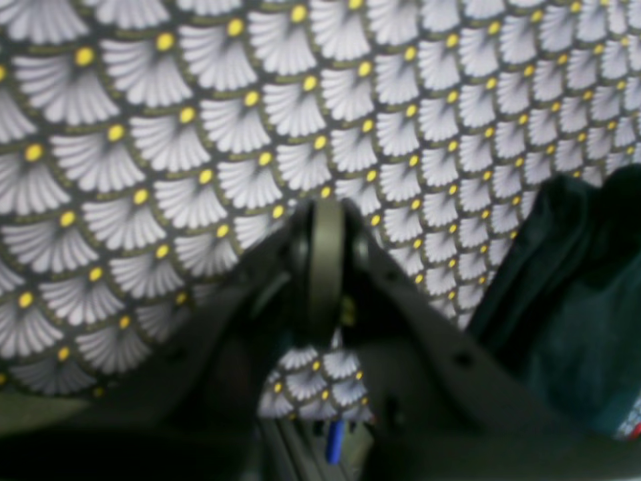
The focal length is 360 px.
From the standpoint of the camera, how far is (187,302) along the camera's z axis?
176 mm

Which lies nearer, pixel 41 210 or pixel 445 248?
pixel 41 210

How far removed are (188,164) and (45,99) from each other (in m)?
0.05

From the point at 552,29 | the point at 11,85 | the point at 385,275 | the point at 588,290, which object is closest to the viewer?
the point at 385,275

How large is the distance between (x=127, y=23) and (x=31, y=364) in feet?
0.49

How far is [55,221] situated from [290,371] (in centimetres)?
14.5

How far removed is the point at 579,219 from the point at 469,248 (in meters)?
0.08

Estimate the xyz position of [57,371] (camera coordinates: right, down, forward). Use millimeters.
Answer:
(-120, 60, 163)

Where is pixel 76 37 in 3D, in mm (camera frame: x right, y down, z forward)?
(-87, -73, 128)

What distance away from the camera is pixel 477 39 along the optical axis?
7.49 inches

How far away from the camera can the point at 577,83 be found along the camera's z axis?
228 millimetres

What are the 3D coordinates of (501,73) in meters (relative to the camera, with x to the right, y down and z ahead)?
(0.101, -0.094, 0.204)

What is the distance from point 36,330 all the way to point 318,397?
160mm

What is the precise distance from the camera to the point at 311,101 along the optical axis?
168 millimetres

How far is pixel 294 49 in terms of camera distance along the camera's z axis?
15.8 cm

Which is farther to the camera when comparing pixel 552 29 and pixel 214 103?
pixel 552 29

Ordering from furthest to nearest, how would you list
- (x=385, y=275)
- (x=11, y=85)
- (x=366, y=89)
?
(x=366, y=89), (x=11, y=85), (x=385, y=275)

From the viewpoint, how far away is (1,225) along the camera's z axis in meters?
0.14

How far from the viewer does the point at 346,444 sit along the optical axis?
302 millimetres

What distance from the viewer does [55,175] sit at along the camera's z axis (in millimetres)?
139

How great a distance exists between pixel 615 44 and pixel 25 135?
323 mm

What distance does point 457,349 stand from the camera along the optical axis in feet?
0.22

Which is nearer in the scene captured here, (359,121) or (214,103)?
(214,103)
